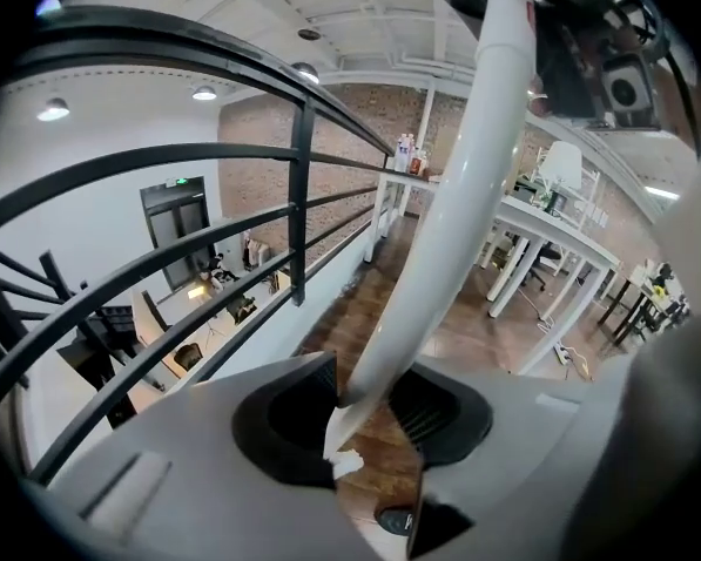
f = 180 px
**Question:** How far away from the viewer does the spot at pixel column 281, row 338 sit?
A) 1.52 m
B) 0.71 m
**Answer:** B) 0.71 m

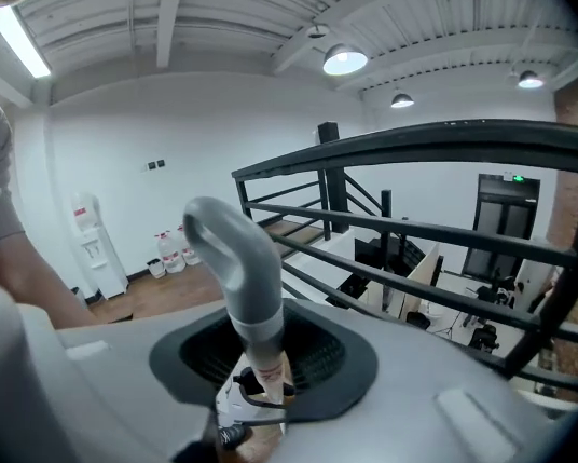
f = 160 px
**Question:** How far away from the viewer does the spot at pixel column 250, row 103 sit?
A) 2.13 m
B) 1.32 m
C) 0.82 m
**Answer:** A) 2.13 m

